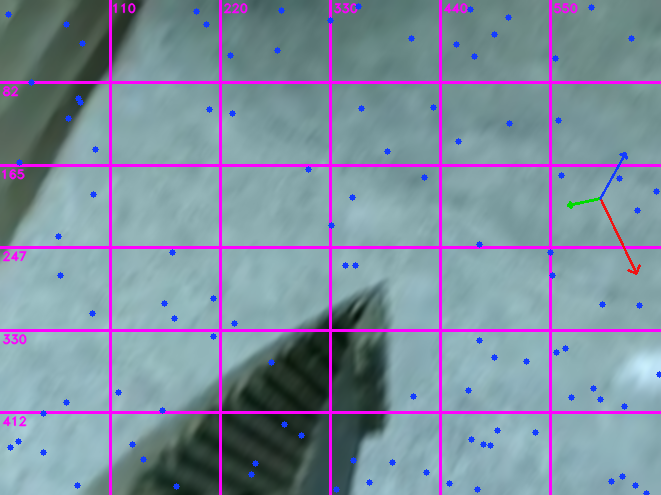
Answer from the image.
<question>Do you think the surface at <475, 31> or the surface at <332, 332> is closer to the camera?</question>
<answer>The surface at <332, 332></answer>
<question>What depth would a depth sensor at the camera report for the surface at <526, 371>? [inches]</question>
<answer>Approximately 10.6 inches</answer>
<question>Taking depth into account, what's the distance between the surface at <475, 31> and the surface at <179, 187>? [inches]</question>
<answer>Approximately 4.7 inches</answer>
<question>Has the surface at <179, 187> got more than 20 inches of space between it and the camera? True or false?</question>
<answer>False</answer>
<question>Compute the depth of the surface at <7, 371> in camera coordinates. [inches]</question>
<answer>Approximately 13.8 inches</answer>
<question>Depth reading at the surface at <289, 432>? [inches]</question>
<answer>Approximately 4.2 inches</answer>
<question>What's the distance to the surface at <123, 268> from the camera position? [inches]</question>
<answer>Approximately 13.3 inches</answer>
